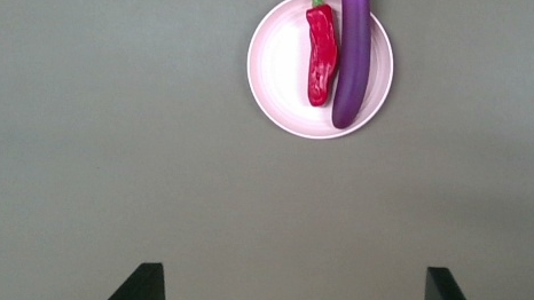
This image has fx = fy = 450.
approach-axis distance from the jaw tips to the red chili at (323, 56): 43.3 cm.
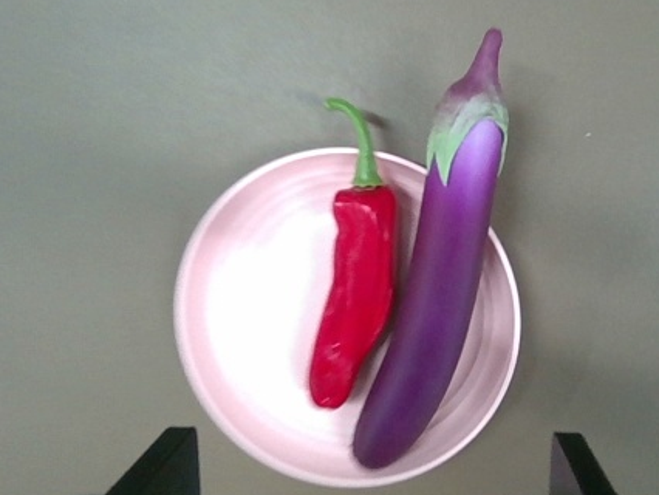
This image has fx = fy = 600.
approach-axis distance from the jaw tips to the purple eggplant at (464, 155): 11.7 cm.
